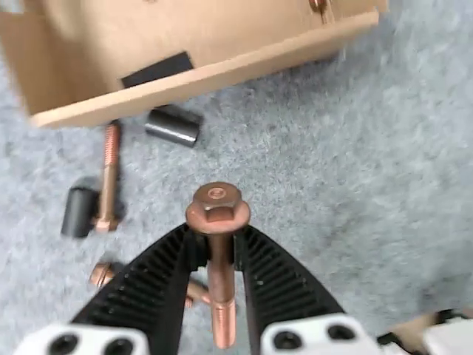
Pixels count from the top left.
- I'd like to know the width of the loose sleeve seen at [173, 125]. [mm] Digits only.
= 36
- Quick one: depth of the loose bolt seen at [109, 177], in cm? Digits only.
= 23.3
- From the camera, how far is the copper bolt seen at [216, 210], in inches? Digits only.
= 4.5
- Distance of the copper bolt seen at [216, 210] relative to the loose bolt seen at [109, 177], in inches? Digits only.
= 5.6
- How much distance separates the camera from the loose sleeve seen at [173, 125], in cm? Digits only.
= 22.5
